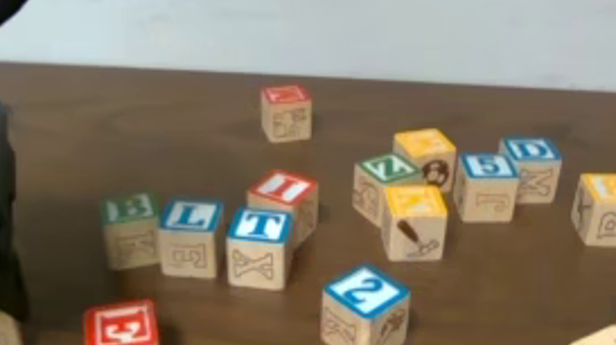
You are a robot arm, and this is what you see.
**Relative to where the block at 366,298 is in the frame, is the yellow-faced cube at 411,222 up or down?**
up

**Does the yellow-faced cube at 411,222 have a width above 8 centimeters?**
Nope

